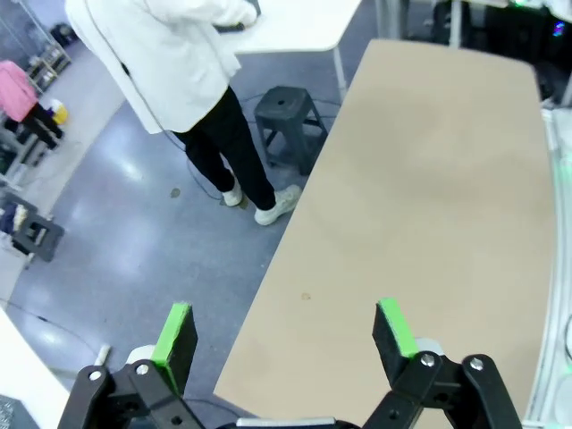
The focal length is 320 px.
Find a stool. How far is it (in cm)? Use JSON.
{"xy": [282, 111], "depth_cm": 163.8}
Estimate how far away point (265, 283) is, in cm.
68.0
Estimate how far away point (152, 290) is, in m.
1.829
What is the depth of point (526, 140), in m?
0.664
